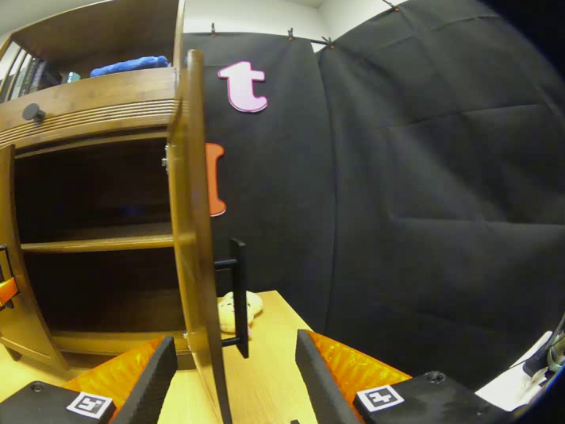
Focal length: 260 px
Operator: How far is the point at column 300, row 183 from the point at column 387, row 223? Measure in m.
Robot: 0.414 m
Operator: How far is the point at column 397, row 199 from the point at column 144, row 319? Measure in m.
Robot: 0.977 m
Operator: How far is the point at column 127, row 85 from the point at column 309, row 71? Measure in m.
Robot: 0.958 m
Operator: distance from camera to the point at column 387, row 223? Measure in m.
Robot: 0.936 m
